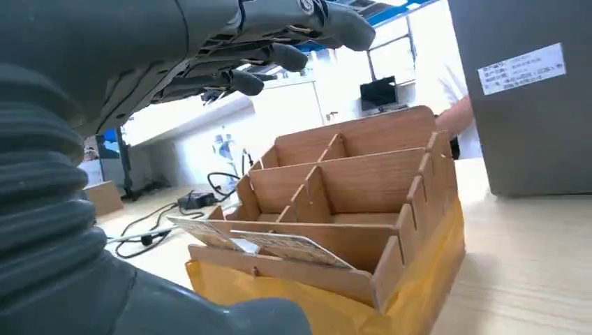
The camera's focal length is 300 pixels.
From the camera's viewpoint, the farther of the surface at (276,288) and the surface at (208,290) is the surface at (208,290).
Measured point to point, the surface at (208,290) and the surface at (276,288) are 106 mm apart.
